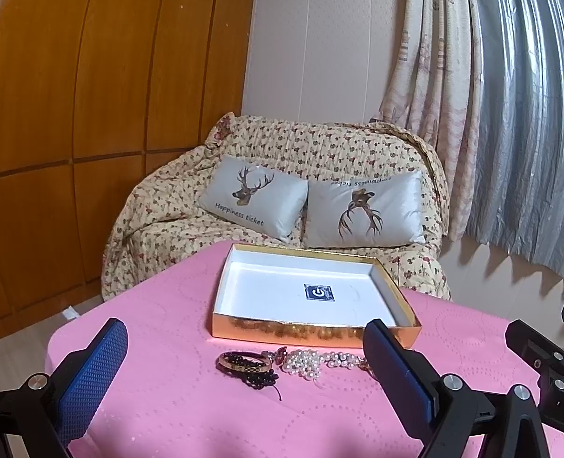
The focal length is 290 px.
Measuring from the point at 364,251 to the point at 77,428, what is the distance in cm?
113.0

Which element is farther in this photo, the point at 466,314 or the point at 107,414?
the point at 466,314

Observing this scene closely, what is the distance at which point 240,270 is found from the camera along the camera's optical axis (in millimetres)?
540

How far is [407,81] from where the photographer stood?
1.265 metres

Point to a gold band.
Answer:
(246, 364)

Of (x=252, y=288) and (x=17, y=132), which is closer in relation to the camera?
(x=252, y=288)

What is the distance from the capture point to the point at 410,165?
1.209 meters

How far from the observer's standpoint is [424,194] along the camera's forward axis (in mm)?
1118

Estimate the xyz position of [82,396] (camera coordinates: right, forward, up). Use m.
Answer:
(-0.065, 0.066, -0.056)

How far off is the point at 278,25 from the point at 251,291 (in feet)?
5.914

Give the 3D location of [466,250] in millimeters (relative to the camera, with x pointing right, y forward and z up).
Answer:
(1049, 1372, -107)

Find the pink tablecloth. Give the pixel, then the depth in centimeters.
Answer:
(246,443), 21.5 centimeters

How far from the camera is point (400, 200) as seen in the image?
1.070 metres

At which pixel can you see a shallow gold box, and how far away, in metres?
(312,332), 0.373 metres

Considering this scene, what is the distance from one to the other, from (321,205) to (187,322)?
96.8cm

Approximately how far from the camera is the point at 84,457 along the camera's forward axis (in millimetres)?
146

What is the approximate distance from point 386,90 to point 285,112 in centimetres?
63.5

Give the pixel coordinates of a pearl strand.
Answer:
[312, 362]

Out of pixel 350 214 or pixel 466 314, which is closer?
pixel 466 314

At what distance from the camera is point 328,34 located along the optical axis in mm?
1433

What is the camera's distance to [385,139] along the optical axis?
129.9 centimetres

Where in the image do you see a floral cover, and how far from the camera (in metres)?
(293, 150), 1.455 metres
